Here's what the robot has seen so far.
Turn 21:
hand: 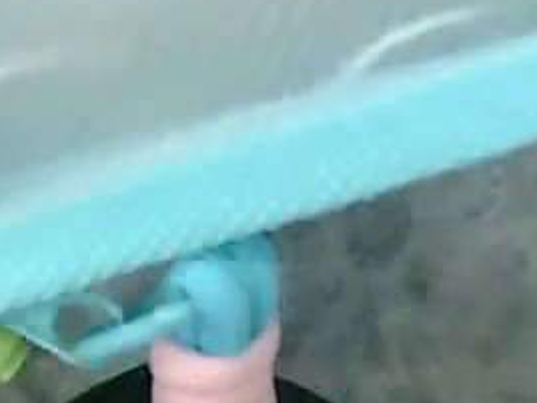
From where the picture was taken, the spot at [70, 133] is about 12.9 cm away.
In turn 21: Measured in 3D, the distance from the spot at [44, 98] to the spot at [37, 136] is 0.5 cm.
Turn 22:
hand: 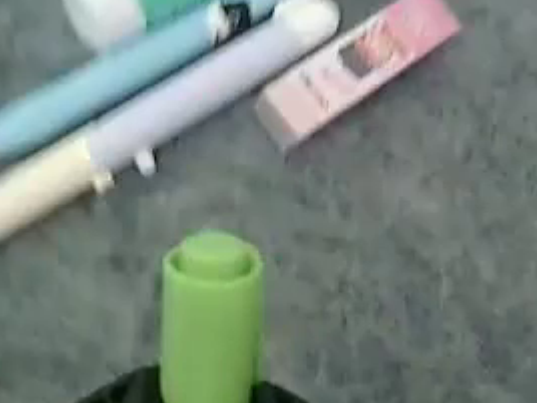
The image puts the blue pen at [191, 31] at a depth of 23.4 cm.
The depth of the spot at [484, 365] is 23.8 cm.
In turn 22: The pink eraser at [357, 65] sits 23.8 cm from the camera.
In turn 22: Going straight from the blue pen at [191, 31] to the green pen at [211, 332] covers 12.8 cm.
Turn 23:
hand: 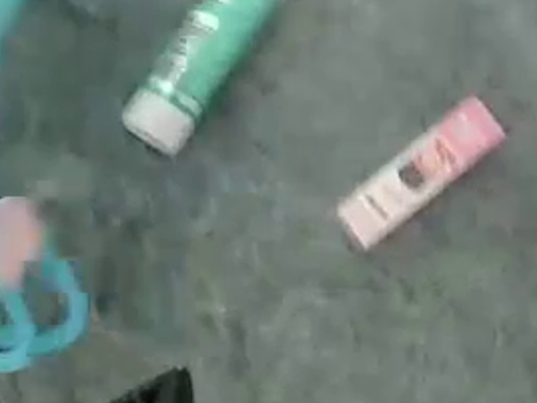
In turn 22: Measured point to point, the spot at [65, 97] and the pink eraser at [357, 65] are 7.5 cm apart.
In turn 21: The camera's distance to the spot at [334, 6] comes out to 12.3 cm.
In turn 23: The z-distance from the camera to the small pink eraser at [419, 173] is 30.1 cm.
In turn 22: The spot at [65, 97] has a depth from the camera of 22.2 cm.
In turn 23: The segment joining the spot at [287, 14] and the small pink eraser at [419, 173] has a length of 7.1 cm.
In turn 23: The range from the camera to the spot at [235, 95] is 30.6 cm.
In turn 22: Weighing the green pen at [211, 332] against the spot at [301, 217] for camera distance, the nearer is the green pen at [211, 332].
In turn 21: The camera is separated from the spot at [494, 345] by 14.3 cm.
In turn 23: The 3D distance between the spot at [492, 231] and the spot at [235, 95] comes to 9.8 cm.
